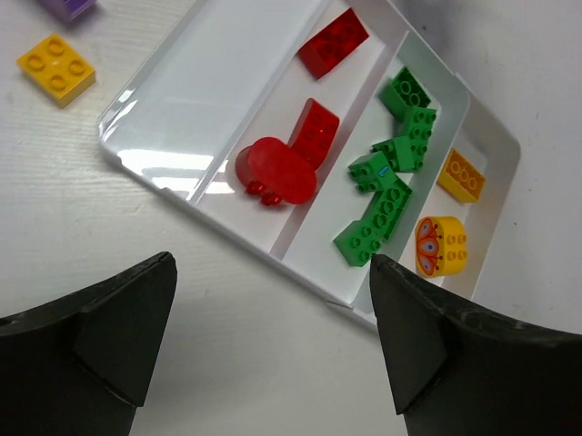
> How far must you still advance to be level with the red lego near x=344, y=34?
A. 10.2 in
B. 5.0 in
A
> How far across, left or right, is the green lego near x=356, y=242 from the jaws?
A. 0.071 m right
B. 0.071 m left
A
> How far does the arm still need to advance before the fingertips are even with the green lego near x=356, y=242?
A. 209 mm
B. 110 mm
B
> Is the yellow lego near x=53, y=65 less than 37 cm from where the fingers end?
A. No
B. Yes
B
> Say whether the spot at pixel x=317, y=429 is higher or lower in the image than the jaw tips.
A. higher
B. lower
B
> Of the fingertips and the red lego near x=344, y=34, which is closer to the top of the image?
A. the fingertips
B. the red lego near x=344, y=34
B
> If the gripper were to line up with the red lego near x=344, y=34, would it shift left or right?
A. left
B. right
B
